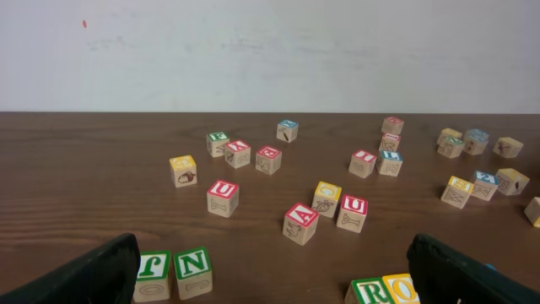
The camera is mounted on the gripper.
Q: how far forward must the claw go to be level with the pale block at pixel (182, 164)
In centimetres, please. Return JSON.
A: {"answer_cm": 25.5}
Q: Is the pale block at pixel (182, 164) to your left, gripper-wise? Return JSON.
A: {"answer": true}
